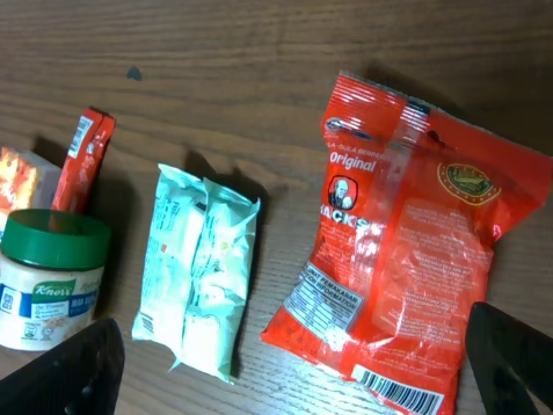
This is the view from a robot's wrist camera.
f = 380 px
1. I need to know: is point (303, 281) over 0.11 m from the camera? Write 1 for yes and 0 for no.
1
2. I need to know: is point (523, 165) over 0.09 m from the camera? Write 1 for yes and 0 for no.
1
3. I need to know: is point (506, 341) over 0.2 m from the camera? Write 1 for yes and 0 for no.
0
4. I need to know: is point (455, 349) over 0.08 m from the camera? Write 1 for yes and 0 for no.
1
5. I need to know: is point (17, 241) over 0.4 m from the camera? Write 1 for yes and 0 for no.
0
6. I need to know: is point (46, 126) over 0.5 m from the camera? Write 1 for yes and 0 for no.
0
